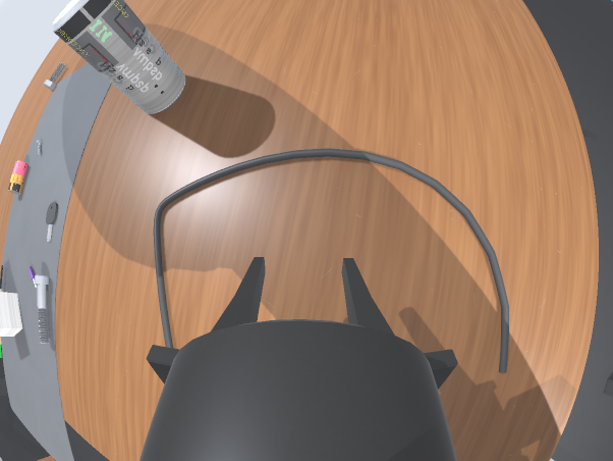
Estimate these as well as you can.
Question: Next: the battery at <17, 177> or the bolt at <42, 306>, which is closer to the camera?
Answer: the bolt

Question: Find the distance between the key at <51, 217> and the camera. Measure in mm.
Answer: 210 mm

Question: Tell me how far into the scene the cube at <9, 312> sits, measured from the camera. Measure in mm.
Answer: 185 mm

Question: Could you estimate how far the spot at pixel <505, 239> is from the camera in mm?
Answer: 141 mm

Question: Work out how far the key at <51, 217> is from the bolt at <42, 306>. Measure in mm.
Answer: 103 mm

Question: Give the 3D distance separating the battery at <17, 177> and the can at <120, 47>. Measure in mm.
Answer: 339 mm

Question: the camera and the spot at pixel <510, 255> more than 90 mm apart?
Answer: yes

